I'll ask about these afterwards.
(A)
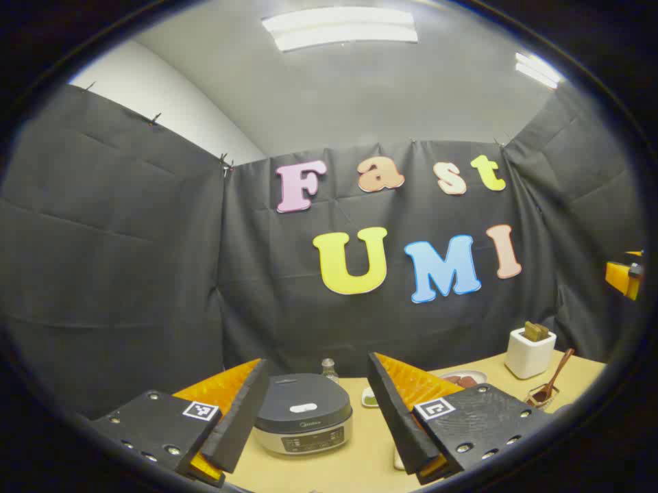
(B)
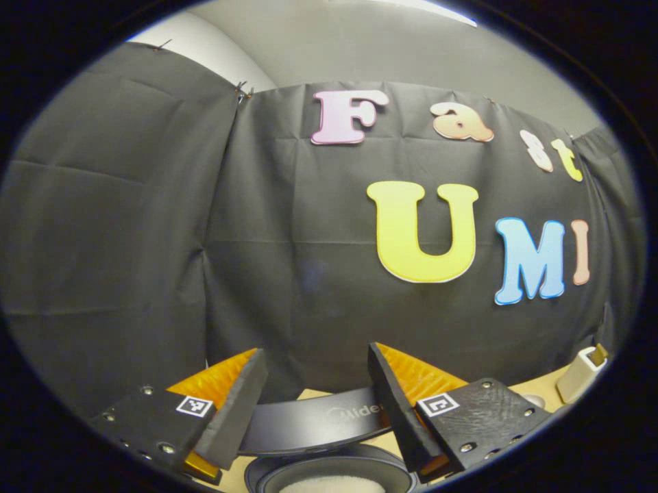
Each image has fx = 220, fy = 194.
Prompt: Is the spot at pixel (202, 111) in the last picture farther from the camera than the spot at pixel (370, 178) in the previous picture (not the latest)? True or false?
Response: false

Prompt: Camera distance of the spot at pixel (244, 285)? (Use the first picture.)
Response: 1.037 m

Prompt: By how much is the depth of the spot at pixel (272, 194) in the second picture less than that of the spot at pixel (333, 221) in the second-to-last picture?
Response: 0.397 m

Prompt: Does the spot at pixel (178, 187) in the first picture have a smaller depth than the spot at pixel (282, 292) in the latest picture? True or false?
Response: false

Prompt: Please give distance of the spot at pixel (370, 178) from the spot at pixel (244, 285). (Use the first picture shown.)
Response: 0.935 m

